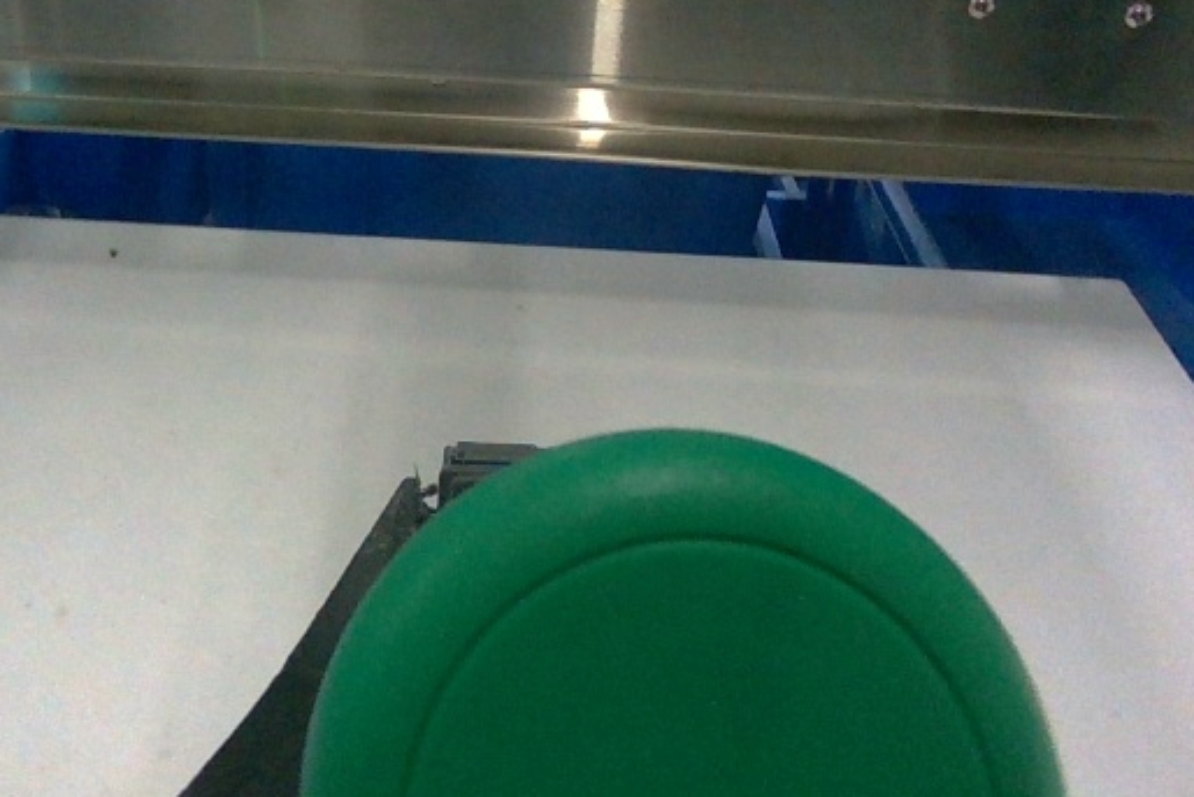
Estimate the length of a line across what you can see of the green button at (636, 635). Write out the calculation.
Real size: about 4.9 cm
Opposite edges: (340, 635), (1009, 635)
Size in pixels = 1009 - 340 = 669 px
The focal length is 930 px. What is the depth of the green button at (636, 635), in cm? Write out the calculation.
Depth = focal length * real size / size in pixels = 930 * 4.9 / 669 = 6.8 cm
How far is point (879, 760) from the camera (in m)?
0.061
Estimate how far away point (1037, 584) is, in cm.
33.9
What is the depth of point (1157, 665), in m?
0.315
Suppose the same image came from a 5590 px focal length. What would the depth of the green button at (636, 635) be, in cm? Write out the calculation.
Depth = focal length * real size / size in pixels = 5590 * 4.9 / 669 = 40.9 cm
